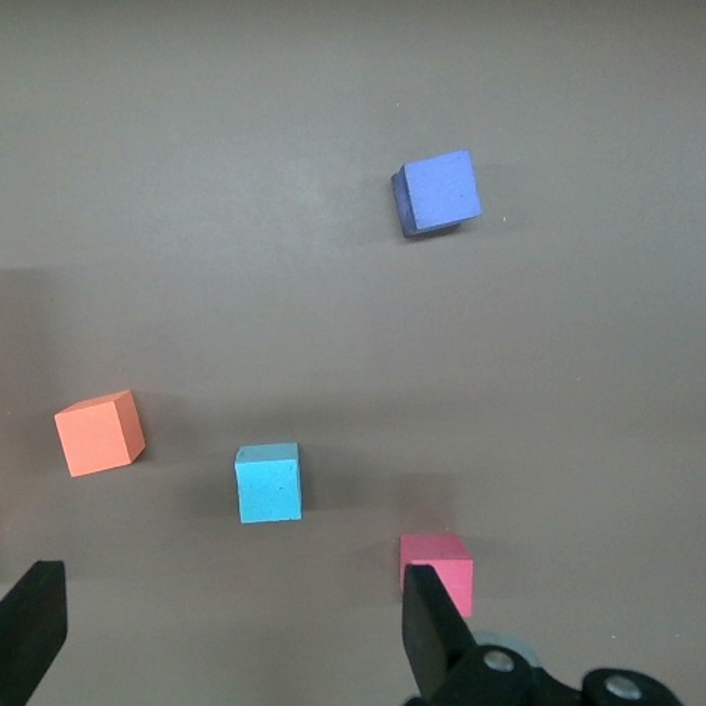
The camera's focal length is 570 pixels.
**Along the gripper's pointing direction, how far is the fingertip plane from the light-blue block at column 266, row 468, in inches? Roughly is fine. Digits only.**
14

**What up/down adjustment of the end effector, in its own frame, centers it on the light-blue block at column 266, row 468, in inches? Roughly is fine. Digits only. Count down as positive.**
3

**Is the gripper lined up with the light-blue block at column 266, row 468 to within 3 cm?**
nope

